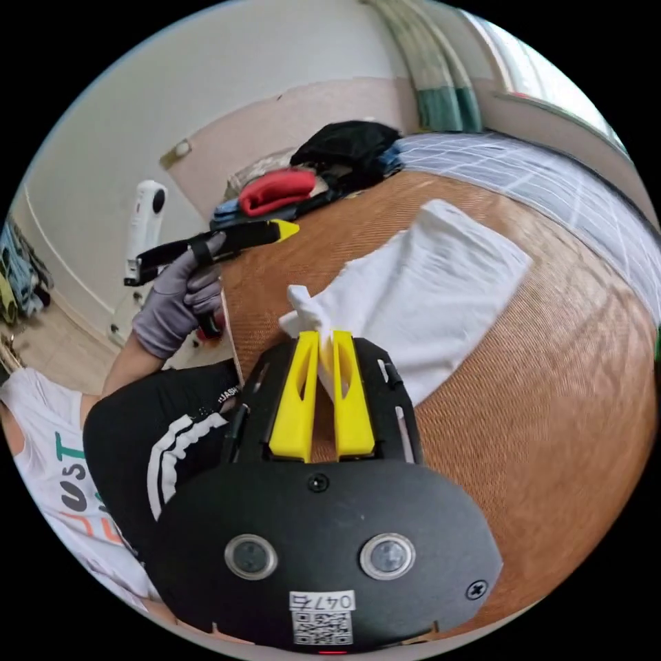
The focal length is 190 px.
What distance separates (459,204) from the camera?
367 mm

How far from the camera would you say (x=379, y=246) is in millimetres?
374

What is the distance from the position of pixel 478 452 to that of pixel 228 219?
2.609 feet

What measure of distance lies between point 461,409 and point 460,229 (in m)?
0.323

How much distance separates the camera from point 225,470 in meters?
0.045

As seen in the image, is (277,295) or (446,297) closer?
(446,297)

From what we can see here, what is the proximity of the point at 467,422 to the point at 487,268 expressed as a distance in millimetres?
247

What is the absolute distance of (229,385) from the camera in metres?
0.326

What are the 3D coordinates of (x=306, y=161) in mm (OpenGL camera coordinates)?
(-111, 725, -612)

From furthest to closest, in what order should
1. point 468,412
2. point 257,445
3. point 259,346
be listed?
point 259,346, point 468,412, point 257,445

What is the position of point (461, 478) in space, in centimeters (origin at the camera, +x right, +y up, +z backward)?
(14.3, -15.8, -15.2)

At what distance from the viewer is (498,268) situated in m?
0.243

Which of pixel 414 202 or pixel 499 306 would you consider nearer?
pixel 499 306

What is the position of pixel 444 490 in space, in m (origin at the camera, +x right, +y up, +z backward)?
(0.032, -0.045, -0.040)

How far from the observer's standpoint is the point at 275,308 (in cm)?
38.5

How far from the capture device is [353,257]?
378 mm

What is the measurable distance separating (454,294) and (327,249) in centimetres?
29.3

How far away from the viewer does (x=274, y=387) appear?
0.081 m

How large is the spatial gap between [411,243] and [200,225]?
1.484m

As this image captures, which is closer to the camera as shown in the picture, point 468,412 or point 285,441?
point 285,441

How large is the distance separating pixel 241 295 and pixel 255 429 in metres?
0.470

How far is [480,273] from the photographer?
9.97 inches

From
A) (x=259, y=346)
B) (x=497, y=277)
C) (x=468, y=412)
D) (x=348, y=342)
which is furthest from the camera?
(x=259, y=346)
